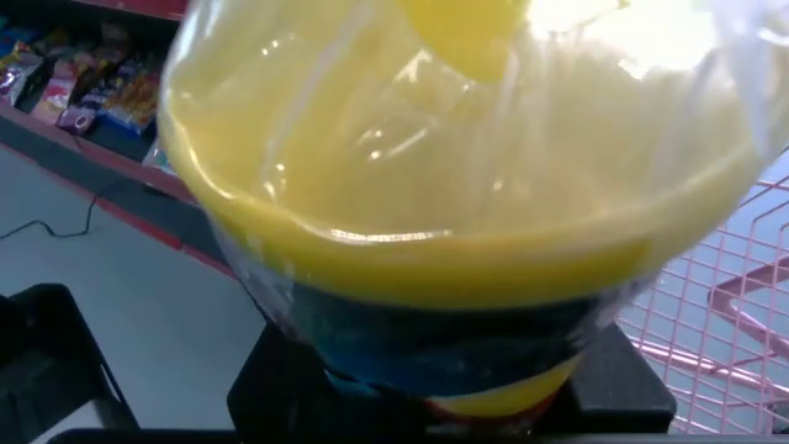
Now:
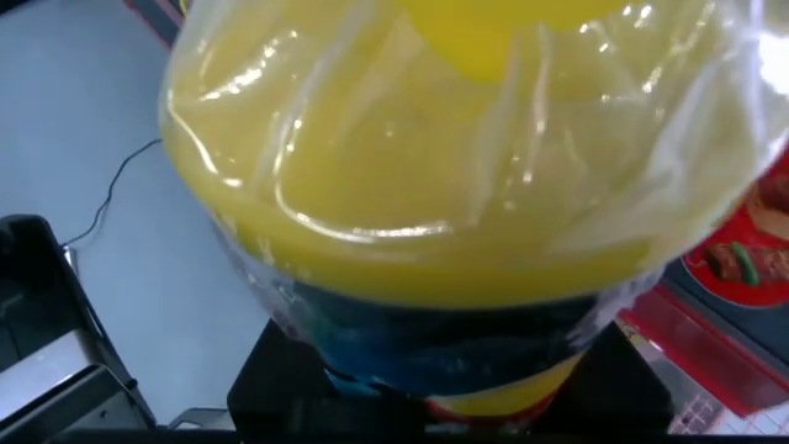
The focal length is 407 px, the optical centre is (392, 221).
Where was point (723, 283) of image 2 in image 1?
out of view
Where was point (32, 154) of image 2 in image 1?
out of view
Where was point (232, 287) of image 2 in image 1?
[125, 348]
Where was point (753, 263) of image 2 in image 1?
out of view
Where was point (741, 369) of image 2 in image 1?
out of view
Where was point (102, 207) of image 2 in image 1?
out of view
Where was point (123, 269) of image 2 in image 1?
out of view
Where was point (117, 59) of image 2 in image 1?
out of view
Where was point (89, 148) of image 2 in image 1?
out of view
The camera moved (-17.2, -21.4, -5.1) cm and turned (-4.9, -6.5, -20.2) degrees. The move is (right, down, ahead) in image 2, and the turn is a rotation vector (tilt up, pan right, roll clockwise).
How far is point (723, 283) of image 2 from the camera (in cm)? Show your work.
In image 1: out of view, so can't triangulate
Estimated depth ≈ 22.9 cm
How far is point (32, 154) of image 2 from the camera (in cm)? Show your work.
In image 1: out of view, so can't triangulate
Estimated depth ≈ 166.7 cm
